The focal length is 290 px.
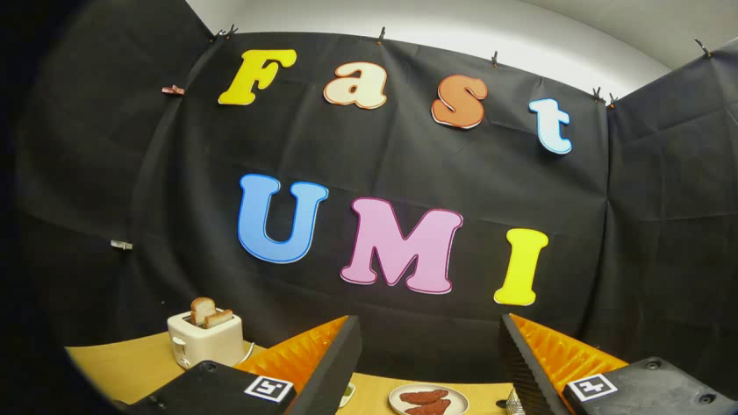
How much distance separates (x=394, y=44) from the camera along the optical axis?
1.03m

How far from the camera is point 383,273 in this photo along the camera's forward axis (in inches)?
33.29

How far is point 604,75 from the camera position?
110.7 centimetres

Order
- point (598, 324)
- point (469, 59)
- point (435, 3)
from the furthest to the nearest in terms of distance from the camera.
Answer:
point (435, 3), point (469, 59), point (598, 324)

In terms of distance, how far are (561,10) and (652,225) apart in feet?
6.58

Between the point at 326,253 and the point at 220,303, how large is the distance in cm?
46.7

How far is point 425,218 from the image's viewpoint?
867 millimetres

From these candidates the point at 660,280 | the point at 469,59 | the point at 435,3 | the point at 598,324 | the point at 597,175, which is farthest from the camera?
the point at 435,3

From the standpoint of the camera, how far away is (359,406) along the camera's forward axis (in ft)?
1.76

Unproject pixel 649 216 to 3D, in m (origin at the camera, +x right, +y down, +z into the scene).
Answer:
(0.922, 0.044, 0.618)

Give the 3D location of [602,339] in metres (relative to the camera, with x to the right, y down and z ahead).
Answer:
(0.764, 0.554, 0.645)

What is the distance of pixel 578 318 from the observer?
0.75 m

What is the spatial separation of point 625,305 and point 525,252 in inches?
17.56

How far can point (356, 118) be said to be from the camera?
0.96m

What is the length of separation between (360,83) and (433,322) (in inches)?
38.65

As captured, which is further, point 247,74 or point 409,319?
point 247,74

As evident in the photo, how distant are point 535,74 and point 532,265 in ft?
3.07

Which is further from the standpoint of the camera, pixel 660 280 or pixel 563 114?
pixel 563 114

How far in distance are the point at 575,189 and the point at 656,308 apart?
58.9 centimetres

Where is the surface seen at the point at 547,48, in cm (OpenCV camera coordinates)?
(95.7, -106.9, 117.2)

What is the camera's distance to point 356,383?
2.206ft

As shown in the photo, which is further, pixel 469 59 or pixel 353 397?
pixel 469 59

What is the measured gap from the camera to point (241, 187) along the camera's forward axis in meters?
0.94
